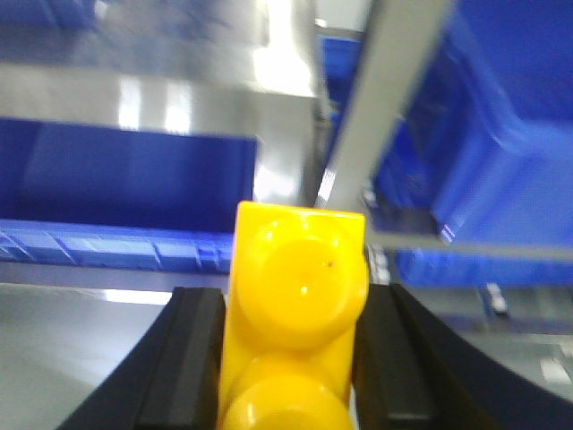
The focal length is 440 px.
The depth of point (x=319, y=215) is 10.2 centimetres.
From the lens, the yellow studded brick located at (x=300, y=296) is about 9.0 centimetres away.
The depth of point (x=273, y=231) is 9.7 centimetres.
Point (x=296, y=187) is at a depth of 49.1 centimetres.
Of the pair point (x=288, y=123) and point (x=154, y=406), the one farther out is point (x=288, y=123).
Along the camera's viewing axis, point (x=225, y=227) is 70.6 centimetres out.
